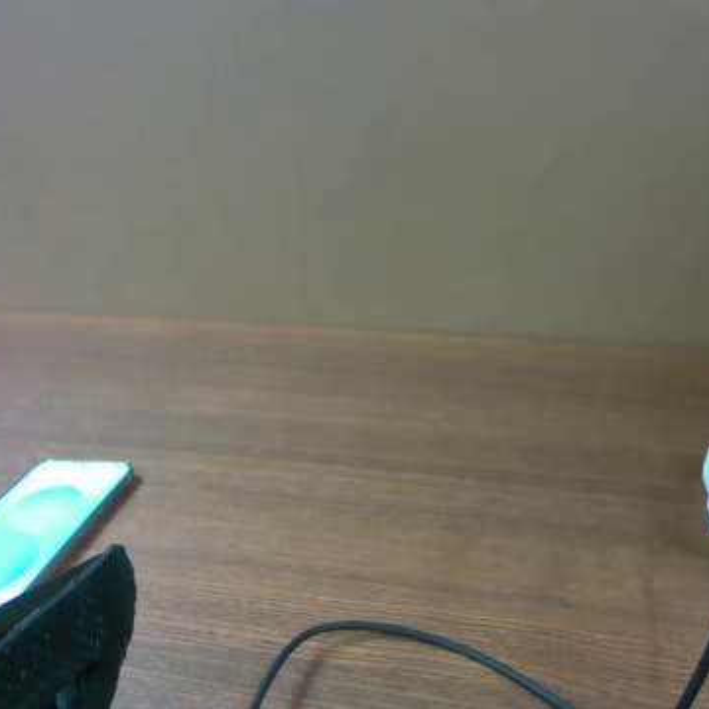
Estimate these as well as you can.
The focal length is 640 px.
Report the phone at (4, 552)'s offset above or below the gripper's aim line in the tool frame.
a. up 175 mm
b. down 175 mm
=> b
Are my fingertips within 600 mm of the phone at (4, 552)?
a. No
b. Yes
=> b
